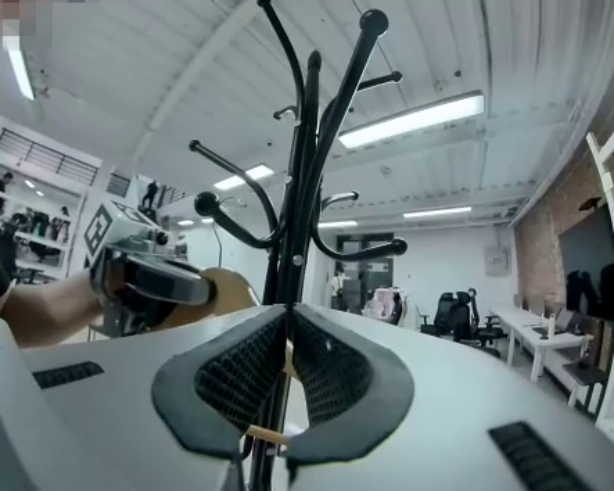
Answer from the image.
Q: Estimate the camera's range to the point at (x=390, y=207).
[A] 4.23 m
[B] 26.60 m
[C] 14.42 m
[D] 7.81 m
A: A
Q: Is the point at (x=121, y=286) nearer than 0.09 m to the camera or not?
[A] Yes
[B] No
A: B
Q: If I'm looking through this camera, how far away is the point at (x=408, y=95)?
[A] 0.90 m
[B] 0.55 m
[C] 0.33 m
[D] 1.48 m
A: D
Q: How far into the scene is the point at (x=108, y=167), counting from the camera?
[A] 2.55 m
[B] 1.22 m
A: A
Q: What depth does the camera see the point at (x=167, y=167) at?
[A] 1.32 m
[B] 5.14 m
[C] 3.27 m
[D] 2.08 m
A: C
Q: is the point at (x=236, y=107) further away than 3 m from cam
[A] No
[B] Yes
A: A
